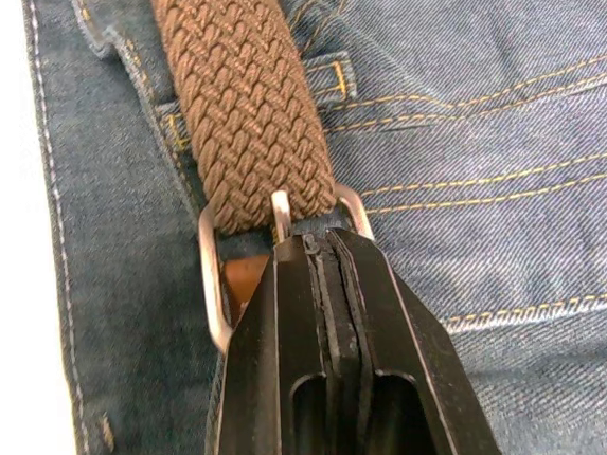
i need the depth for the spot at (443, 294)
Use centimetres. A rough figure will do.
It's about 11 centimetres away.
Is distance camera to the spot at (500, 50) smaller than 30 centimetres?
yep
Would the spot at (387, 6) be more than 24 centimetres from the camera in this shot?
nope
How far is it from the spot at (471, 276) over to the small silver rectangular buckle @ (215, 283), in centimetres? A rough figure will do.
They're about 6 centimetres apart.
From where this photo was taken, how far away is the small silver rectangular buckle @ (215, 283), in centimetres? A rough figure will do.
9 centimetres or so.
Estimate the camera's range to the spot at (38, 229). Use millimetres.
About 112 millimetres from the camera.
